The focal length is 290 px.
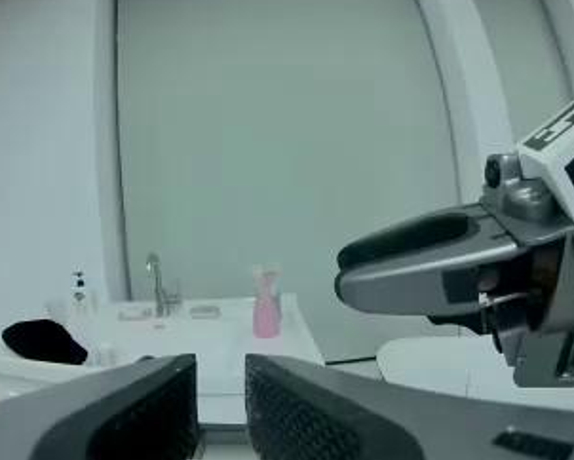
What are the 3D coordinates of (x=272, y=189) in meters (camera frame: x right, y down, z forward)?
(-0.059, -0.177, 1.244)

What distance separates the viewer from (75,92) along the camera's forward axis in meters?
0.979

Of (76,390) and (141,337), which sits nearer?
(76,390)

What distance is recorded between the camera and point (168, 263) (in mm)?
1218

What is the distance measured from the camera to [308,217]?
4.150 ft

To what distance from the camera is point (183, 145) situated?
119.7 cm

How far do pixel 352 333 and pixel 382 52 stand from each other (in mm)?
1320

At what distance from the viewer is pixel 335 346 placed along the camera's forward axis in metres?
1.307

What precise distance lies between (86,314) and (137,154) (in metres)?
0.748

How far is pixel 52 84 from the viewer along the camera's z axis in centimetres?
96.4

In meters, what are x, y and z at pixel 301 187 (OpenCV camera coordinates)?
(0.064, -0.184, 1.255)

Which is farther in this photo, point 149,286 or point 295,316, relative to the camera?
point 149,286

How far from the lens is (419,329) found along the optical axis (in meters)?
1.341

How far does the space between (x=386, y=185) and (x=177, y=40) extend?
1198 millimetres

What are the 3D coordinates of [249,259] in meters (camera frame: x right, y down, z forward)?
(-0.159, 0.130, 1.250)

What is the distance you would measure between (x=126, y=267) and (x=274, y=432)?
132.8 cm

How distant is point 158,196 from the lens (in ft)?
3.931

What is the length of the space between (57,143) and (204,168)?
0.687 metres

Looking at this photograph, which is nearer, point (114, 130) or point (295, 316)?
point (295, 316)

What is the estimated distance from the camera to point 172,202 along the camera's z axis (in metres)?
1.205

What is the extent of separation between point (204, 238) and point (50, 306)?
0.701m
